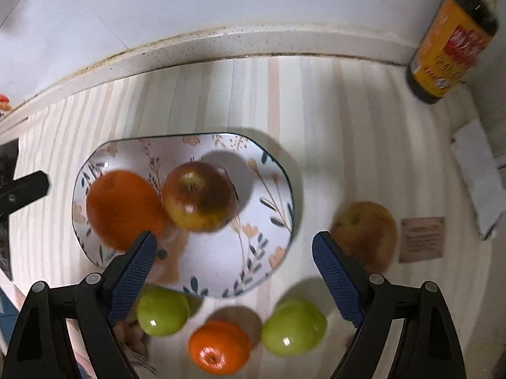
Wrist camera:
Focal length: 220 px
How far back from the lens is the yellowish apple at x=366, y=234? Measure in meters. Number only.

0.133

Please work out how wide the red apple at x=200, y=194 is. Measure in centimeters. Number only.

5.8

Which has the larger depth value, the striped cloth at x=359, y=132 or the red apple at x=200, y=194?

striped cloth

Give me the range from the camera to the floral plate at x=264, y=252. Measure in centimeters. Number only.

18.5

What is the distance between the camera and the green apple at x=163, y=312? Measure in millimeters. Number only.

165

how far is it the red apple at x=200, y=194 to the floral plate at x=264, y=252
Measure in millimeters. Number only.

79

